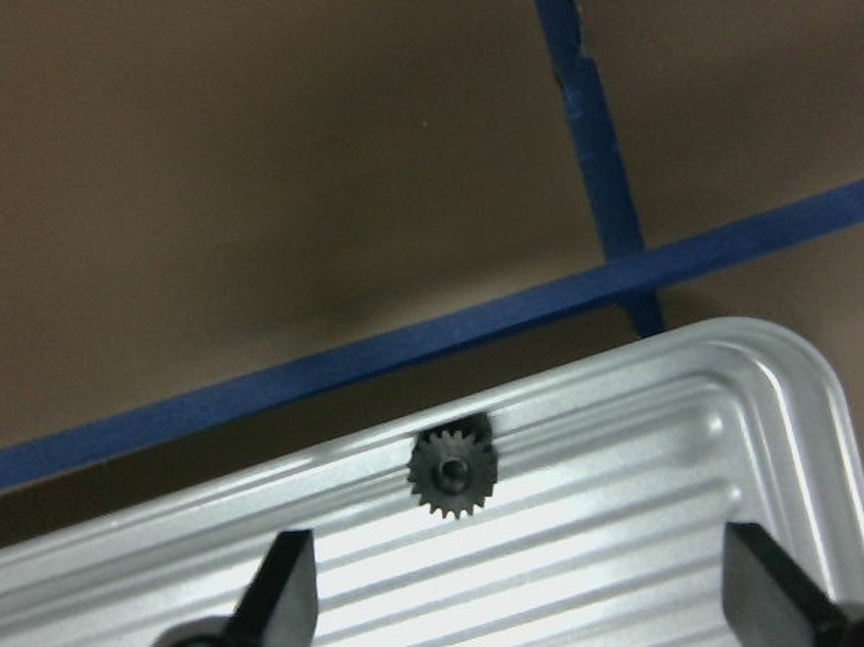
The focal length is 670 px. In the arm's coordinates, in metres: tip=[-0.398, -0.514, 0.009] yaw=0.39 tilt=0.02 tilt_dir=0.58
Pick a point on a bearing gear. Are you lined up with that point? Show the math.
Bearing gear: at (454, 467)
Where the gripper would land: (510, 520)
Gap right in the picture ≈ -0.014 m
Gap up in the picture ≈ 0.019 m
Picture right, in the arm's axes = (cos(yaw), sin(yaw)) = (cos(0.39), sin(0.39)) = (0.925, 0.380)
Picture up, in the arm's axes = (-sin(yaw), cos(yaw)) = (-0.380, 0.925)
Move = gap right × picture right + gap up × picture up = -0.014 × (0.925, 0.380) + 0.019 × (-0.380, 0.925) = (-0.020, 0.012) m
Goal = tip + move = (-0.398, -0.514) + (-0.020, 0.012) = (-0.418, -0.502) m
Length of the move = √((-0.020)² + 0.012²) = 0.023 m
Lined up (within 0.02 m)? 0.023 ≥ 0.02, so no
